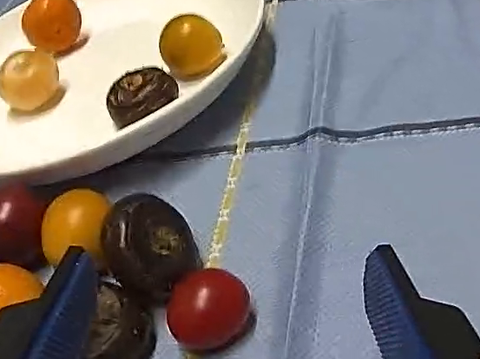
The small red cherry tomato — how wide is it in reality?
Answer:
3.2 cm.
